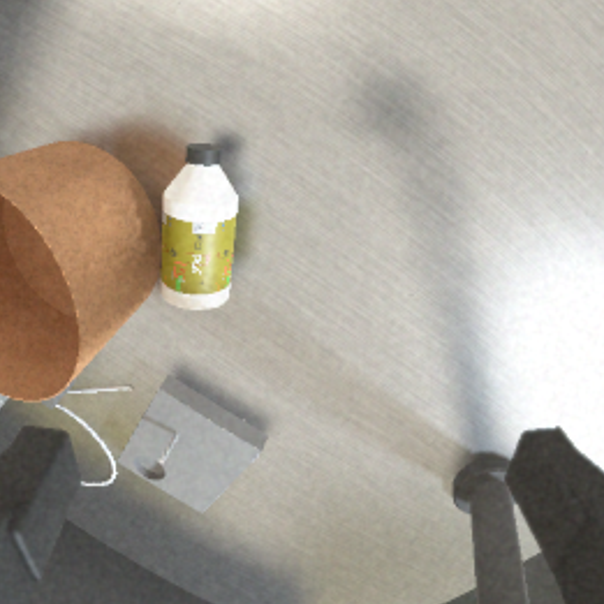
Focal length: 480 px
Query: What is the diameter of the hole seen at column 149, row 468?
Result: about 4.6 centimetres
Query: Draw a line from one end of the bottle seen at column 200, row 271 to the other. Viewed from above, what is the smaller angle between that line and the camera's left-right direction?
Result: about 81 deg
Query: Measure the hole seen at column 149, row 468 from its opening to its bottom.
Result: about 1.3 centimetres
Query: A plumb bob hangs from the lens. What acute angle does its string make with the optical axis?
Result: about 29 deg
